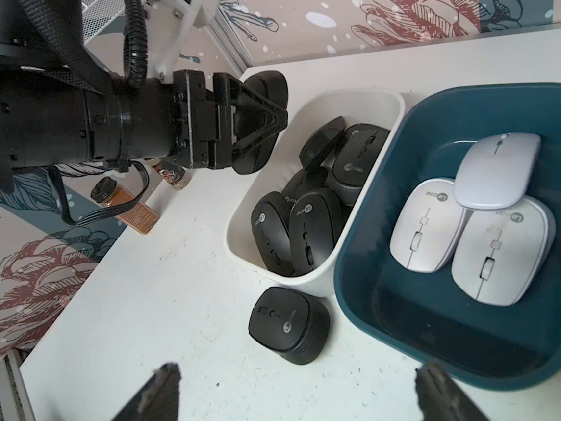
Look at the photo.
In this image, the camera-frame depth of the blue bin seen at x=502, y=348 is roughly 25 cm.
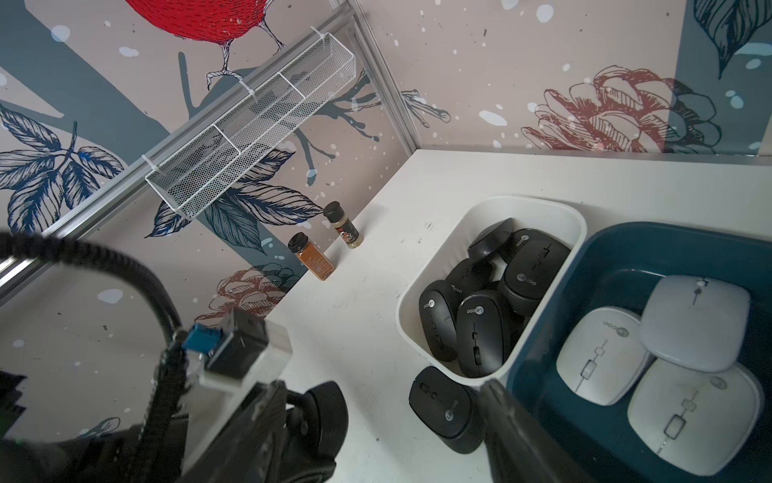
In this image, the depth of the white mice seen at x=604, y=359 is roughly 26 cm.
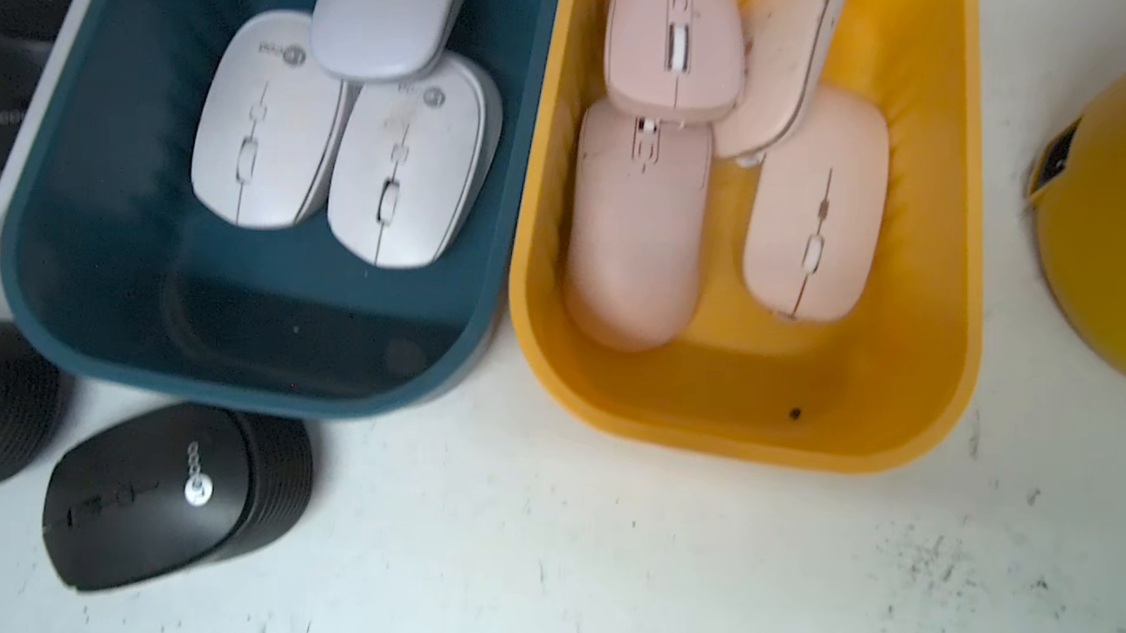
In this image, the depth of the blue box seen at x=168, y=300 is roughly 25 cm.
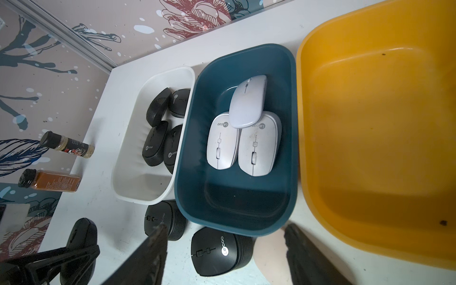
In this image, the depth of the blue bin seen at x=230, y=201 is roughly 25 cm.
